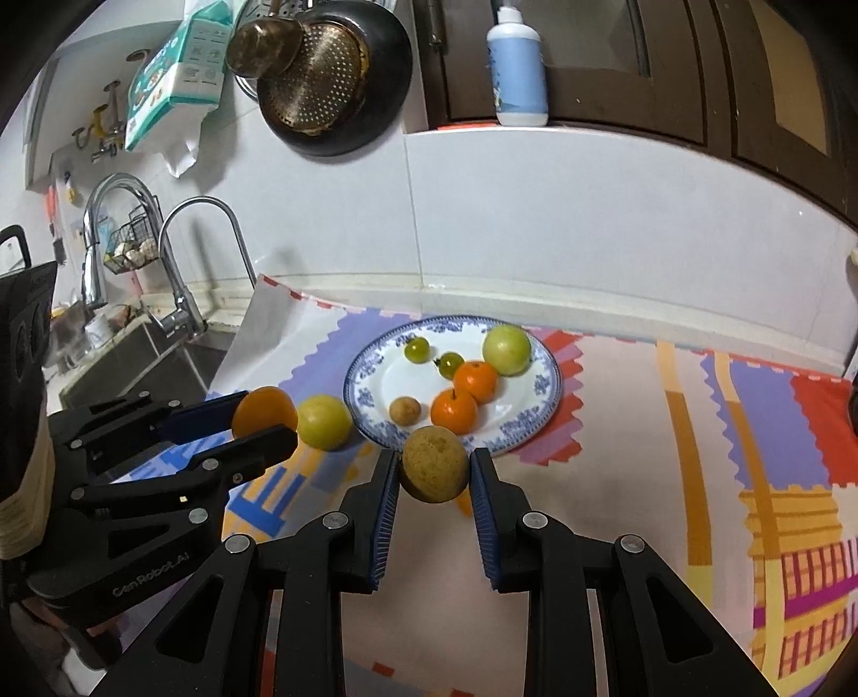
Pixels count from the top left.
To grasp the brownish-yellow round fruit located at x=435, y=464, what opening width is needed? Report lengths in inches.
About 1.0 inches

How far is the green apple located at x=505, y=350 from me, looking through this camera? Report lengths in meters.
About 0.312 meters

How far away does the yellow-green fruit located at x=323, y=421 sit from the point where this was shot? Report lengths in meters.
About 0.258 meters

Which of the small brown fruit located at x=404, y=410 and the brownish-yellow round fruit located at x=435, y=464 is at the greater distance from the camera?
The small brown fruit

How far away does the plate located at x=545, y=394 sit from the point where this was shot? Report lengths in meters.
About 0.293 meters

